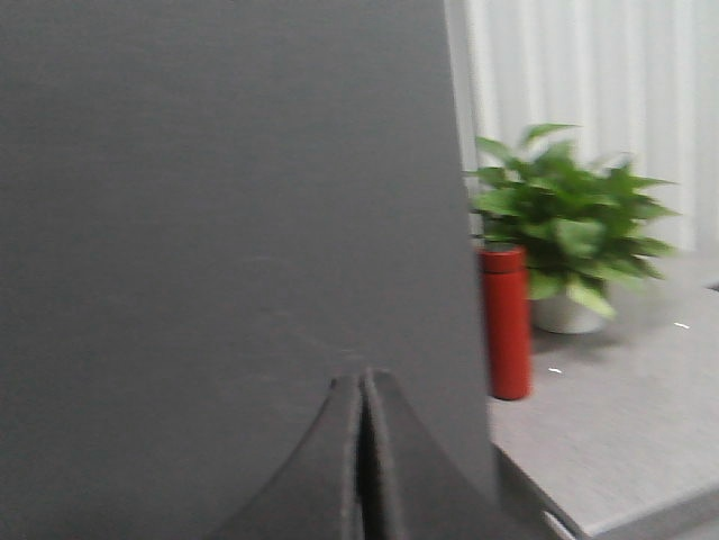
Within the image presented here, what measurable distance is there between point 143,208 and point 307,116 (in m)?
0.12

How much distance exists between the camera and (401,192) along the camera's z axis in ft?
1.30

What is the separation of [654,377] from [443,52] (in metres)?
0.70

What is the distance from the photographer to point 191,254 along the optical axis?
34.9 centimetres

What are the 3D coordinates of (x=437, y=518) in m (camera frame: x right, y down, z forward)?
(0.010, 0.031, 0.065)

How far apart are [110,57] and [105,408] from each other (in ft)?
0.69

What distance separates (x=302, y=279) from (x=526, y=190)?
72.6cm

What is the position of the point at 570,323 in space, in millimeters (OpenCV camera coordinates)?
(395, 122, 1025)

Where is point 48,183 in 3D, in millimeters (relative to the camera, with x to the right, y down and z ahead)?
(-172, -41, 314)

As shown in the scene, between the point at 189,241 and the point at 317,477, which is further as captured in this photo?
the point at 189,241

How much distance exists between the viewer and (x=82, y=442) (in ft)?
1.13

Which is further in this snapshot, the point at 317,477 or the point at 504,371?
the point at 504,371

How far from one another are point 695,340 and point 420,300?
775 millimetres

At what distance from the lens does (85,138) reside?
316mm

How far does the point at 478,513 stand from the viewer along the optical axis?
67mm

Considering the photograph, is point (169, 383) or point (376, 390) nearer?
point (376, 390)

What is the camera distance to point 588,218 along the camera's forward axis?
95.2 centimetres

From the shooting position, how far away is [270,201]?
36.2 centimetres

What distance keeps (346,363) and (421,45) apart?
0.756ft

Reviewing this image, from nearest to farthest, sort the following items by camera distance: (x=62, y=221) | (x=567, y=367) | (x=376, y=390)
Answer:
(x=376, y=390)
(x=62, y=221)
(x=567, y=367)

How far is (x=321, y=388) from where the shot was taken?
401mm

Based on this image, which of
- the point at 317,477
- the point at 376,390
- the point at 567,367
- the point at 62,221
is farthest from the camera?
the point at 567,367

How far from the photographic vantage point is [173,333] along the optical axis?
35.4 centimetres
